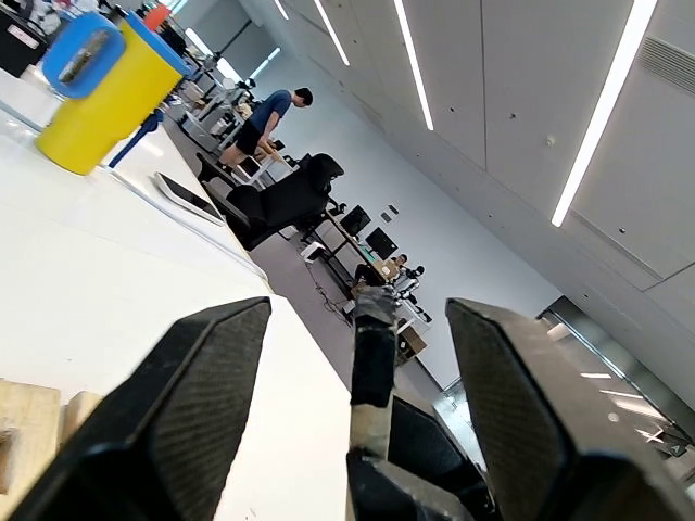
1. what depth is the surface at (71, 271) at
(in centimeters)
It's about 32.1 cm away.
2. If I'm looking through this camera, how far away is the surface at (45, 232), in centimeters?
Its depth is about 32.8 cm.
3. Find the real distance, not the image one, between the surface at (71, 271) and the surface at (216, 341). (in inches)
It comes to 13.9 in.
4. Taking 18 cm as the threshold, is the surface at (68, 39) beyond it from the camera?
yes
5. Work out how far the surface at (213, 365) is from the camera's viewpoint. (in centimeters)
Roughly 6.8 cm.
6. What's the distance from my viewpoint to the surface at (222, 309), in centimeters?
Approximately 8.0 cm.
